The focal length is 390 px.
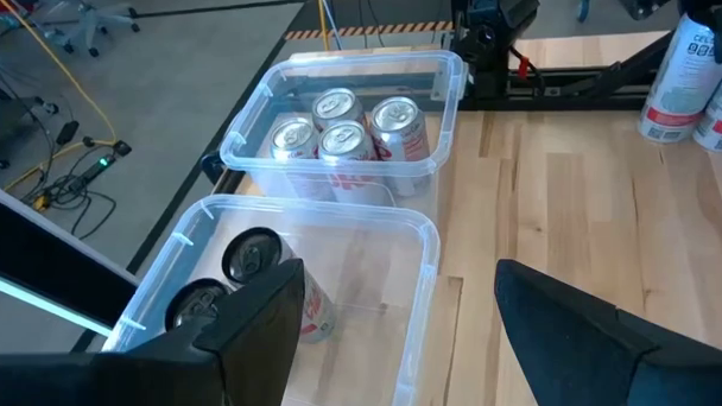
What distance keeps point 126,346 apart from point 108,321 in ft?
2.778

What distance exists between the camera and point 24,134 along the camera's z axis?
8.966 feet

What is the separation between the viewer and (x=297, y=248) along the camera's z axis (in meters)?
0.512

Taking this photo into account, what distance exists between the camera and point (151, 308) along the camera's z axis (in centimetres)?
34.7

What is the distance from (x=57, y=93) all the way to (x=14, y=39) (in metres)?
1.606

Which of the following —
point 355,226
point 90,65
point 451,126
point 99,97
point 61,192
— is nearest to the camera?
point 451,126

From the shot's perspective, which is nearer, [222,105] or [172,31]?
[222,105]

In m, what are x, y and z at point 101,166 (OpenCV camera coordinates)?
(-1.530, -0.213, 2.273)

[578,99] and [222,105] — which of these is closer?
[578,99]

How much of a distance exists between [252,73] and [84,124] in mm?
1223

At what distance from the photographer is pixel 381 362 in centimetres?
39.9

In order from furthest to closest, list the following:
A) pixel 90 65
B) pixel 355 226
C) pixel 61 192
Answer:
1. pixel 90 65
2. pixel 61 192
3. pixel 355 226

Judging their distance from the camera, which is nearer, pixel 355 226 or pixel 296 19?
pixel 355 226

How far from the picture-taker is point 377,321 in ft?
1.403

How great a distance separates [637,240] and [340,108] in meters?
0.368

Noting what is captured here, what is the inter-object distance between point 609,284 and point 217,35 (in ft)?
10.646

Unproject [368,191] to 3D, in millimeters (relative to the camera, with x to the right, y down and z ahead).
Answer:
(9, -13, 436)

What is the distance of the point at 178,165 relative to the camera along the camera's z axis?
83.79 inches

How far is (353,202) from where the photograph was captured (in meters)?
0.477

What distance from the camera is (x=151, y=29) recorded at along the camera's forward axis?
3.349 meters

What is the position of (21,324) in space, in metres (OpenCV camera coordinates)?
(-1.501, 0.539, 1.701)

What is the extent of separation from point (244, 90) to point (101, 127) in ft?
3.335

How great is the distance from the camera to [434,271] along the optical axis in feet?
0.957
